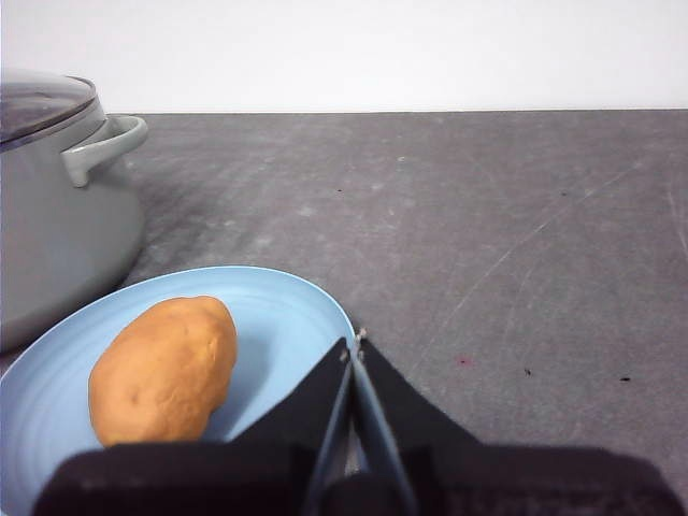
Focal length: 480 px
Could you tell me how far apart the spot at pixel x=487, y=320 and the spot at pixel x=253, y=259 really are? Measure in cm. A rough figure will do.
They're about 20 cm apart.
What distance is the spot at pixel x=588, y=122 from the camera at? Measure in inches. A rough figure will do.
25 in.
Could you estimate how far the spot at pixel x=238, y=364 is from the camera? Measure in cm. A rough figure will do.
Close to 30 cm.
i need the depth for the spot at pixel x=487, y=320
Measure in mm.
It's 326 mm away.
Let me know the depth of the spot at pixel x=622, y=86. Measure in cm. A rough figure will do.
Maybe 67 cm.
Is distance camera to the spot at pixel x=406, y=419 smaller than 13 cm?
yes
